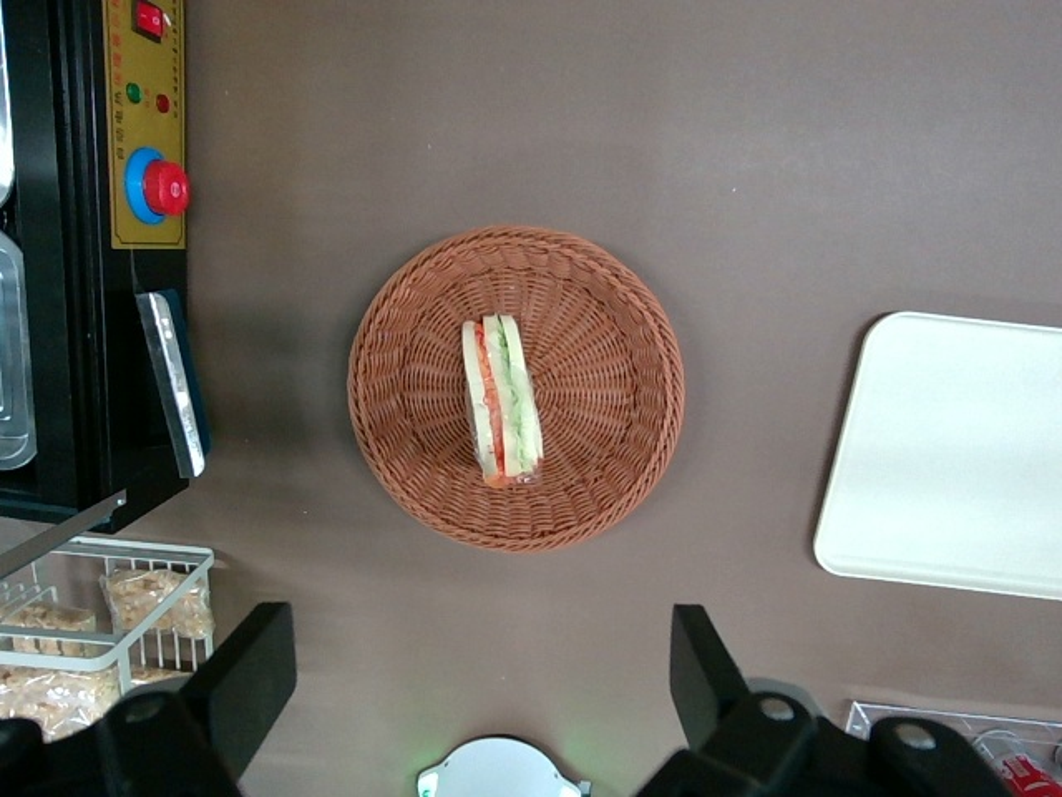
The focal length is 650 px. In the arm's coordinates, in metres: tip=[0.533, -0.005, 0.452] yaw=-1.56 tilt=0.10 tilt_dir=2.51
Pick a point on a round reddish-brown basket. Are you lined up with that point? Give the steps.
Round reddish-brown basket: at (594, 331)
Where the gripper would land: (548, 346)
Offset right in the image ≈ 0.042 m
Offset up in the image ≈ 0.014 m
Image right, in the arm's axes = (cos(yaw), sin(yaw)) = (cos(-1.56), sin(-1.56)) = (0.011, -1.000)
Image up, in the arm's axes = (-sin(yaw), cos(yaw)) = (1.000, 0.011)
Move = offset right × image right + offset up × image up = 0.042 × (0.011, -1.000) + 0.014 × (1.000, 0.011) = (0.014, -0.042) m
New position = tip + move = (0.533, -0.005) + (0.014, -0.042) = (0.547, -0.047) m
Length of the move = √(0.014² + (-0.042)²) = 0.044 m
Lined up (within 0.02 m)? 0.044 ≥ 0.02, so no
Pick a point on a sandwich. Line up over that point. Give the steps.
Sandwich: at (506, 432)
Where the gripper would land: (548, 346)
Offset right in the image ≈ -0.030 m
Offset up in the image ≈ -0.055 m
Image right, in the arm's axes = (cos(yaw), sin(yaw)) = (cos(-1.56), sin(-1.56)) = (0.011, -1.000)
Image up, in the arm's axes = (-sin(yaw), cos(yaw)) = (1.000, 0.011)
Move = offset right × image right + offset up × image up = -0.030 × (0.011, -1.000) + (-0.055) × (1.000, 0.011) = (-0.055, 0.029) m
New position = tip + move = (0.533, -0.005) + (-0.055, 0.029) = (0.478, 0.024) m
Length of the move = √((-0.055)² + 0.029²) = 0.062 m
Lined up before moving (within 0.02 m)? 0.062 ≥ 0.02, so no
